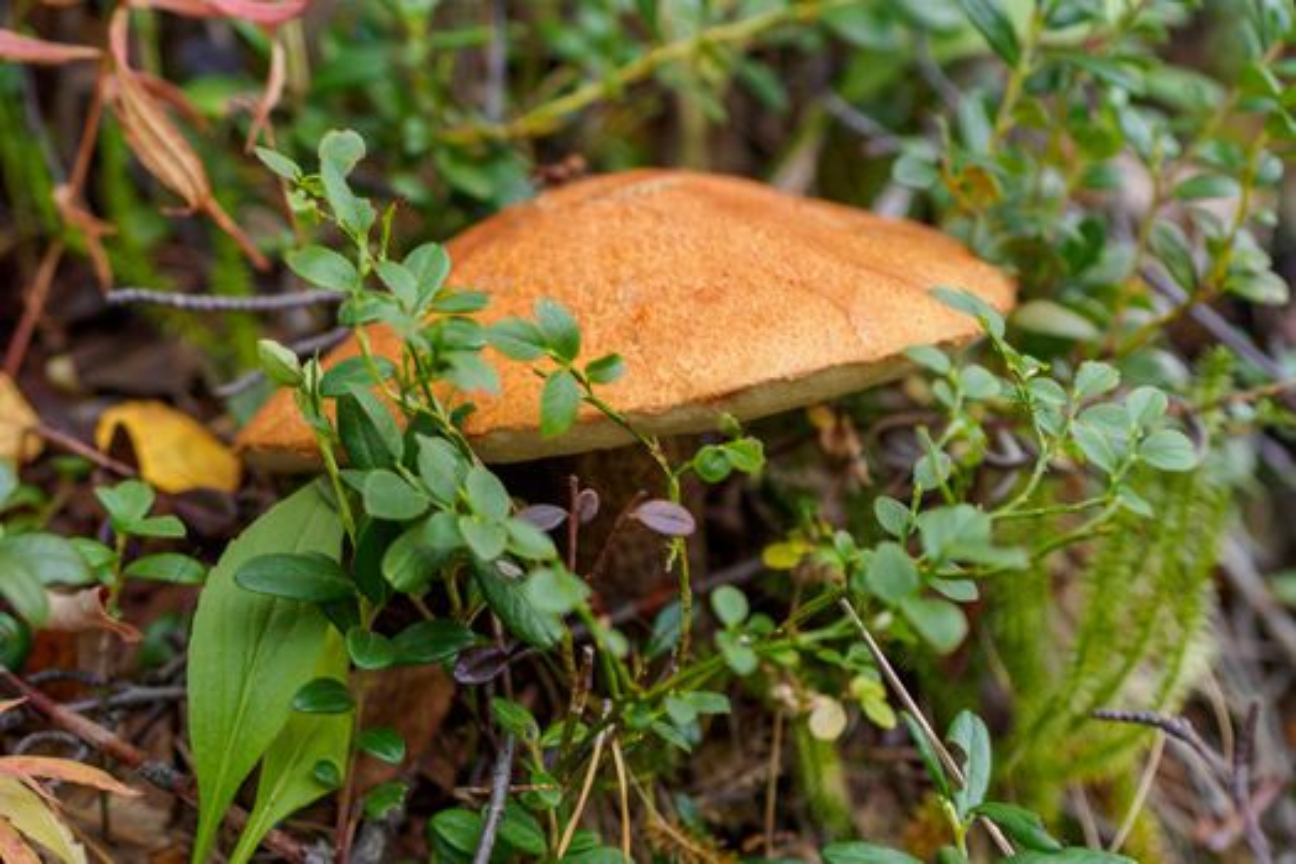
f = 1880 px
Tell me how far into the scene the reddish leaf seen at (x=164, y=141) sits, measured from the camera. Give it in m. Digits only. 0.364
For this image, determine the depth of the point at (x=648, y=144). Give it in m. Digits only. 0.515
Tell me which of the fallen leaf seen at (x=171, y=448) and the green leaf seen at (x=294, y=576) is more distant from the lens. fallen leaf
